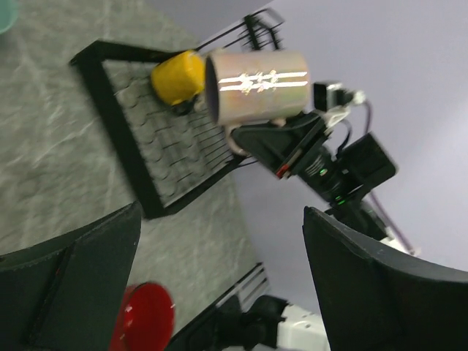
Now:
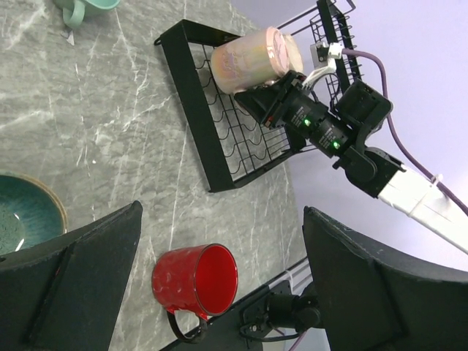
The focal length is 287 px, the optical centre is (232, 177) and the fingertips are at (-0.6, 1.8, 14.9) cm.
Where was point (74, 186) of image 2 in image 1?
out of view
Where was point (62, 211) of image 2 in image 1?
out of view
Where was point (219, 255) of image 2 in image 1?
[153, 295]
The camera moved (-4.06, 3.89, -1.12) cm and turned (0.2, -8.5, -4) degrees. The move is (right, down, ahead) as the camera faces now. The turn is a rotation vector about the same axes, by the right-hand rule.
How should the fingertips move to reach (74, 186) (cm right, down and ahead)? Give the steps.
Match in image 1: out of view, so can't triangulate
Depth by eye ≈ 33.0 cm
Right of the camera ≈ -18.4 cm
Down from the camera ≈ 1.1 cm
Offset = (right, down, depth) - fingertips = (-18.4, 1.1, 33.0) - (-0.6, 1.8, 14.9) = (-17.8, -0.7, 18.1) cm
Would closing now pinch that exact spot? no
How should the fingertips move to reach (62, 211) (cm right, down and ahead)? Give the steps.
Match in image 1: out of view, so can't triangulate
Depth by eye ≈ 23.4 cm
Right of the camera ≈ -14.1 cm
Down from the camera ≈ 2.8 cm
Offset = (right, down, depth) - fingertips = (-14.1, 2.8, 23.4) - (-0.6, 1.8, 14.9) = (-13.5, 1.0, 8.5) cm
Would closing now pinch that exact spot? no
